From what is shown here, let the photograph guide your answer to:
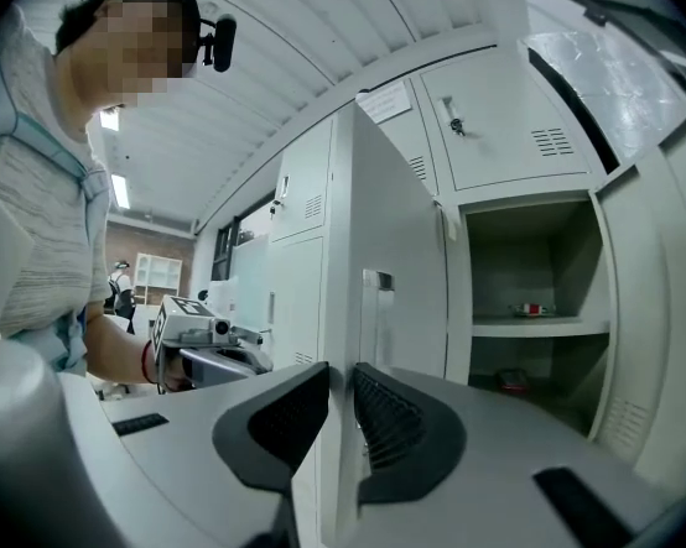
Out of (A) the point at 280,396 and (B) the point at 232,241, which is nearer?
(A) the point at 280,396

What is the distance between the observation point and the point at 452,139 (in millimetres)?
298

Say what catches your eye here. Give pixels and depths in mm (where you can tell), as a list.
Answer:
- locker shelf [570, 323]
- door [388, 214]: 141 mm

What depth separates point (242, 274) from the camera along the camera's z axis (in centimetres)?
265.2

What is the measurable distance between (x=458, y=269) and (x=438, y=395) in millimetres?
269

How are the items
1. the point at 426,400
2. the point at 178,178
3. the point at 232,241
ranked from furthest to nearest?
1. the point at 232,241
2. the point at 178,178
3. the point at 426,400

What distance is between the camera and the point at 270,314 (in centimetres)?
59.9

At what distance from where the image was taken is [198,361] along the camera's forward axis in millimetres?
140

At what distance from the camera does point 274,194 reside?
2367mm

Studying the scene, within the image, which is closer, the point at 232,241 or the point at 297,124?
the point at 297,124

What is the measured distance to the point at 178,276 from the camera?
356.7 cm

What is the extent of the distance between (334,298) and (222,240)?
4412mm

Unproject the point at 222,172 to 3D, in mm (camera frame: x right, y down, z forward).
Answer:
(-1762, -1475, 2248)

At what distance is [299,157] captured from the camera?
2.094 feet

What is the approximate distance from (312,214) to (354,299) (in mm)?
466

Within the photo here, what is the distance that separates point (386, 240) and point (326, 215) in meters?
0.387

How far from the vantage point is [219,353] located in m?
0.184

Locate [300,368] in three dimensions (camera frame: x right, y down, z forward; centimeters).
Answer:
(-2.4, 5.3, 9.7)
